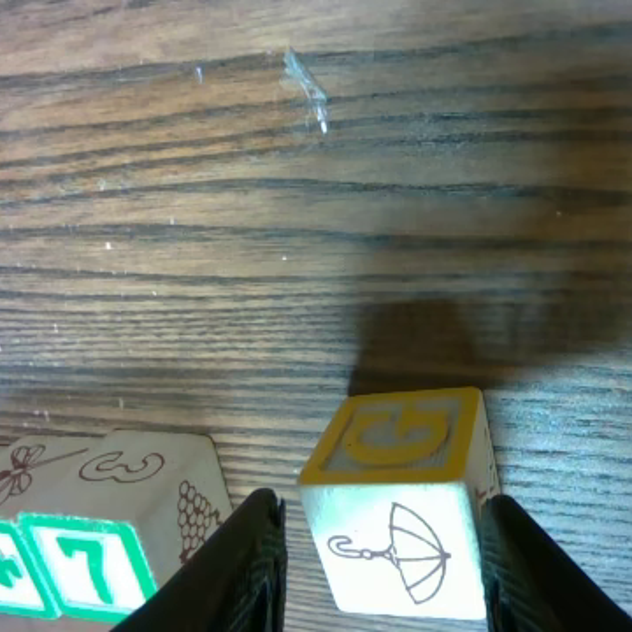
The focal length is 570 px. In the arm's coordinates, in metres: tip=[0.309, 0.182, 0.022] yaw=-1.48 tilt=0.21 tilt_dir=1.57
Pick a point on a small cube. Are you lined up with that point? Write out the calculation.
Small cube: pixel (139, 506)
Where the gripper would land: (396, 522)
Offset right in the image ≈ -0.056 m
Offset up in the image ≈ -0.014 m, ignoring height (the point only appears above the landing spot because of the viewpoint)
Image right, in the arm's axes = (cos(yaw), sin(yaw)) = (cos(-1.48), sin(-1.48)) = (0.091, -0.996)
Image up, in the arm's axes = (-sin(yaw), cos(yaw)) = (0.996, 0.091)
Move = offset right · image right + offset up · image up = -0.056 · (0.091, -0.996) + (-0.014) · (0.996, 0.091) = (-0.019, 0.055) m
Goal = tip + move = (0.309, 0.182) + (-0.019, 0.055) = (0.290, 0.237) m
Length of the move = √((-0.019)² + 0.055²) = 0.058 m
Lined up (within 0.02 m)? 0.058 ≥ 0.02, so no
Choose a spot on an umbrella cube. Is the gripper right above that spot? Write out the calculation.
Umbrella cube: pixel (395, 481)
Where the gripper would land: (396, 522)
Offset right in the image ≈ 0.001 m
Offset up in the image ≈ 0.008 m
Image right, in the arm's axes = (cos(yaw), sin(yaw)) = (cos(-1.48), sin(-1.48)) = (0.091, -0.996)
Image up, in the arm's axes = (-sin(yaw), cos(yaw)) = (0.996, 0.091)
Move = offset right · image right + offset up · image up = 0.001 · (0.091, -0.996) + 0.008 · (0.996, 0.091) = (0.008, 0.000) m
Goal = tip + move = (0.309, 0.182) + (0.008, 0.000) = (0.317, 0.182) m
Length of the move = √(0.008² + 0.000²) = 0.008 m
Lined up (within 0.02 m)? 0.008 < 0.02, so yes
